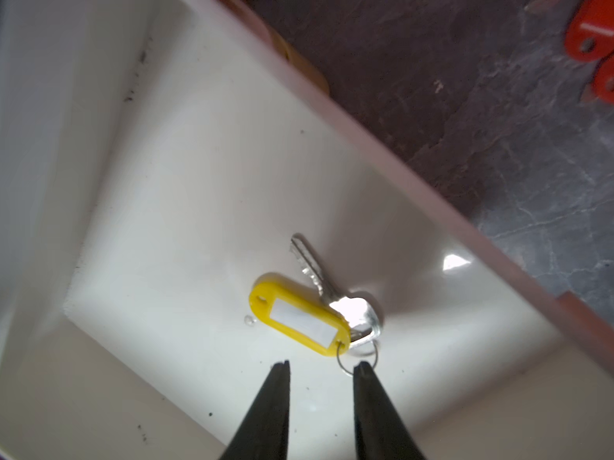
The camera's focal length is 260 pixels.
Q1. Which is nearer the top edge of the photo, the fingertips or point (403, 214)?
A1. Point (403, 214)

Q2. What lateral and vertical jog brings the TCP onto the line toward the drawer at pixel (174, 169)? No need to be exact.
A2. 6 cm left, 6 cm up

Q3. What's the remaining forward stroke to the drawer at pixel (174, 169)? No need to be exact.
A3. Roughly 5 cm

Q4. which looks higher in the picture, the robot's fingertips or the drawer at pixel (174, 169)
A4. The drawer at pixel (174, 169)

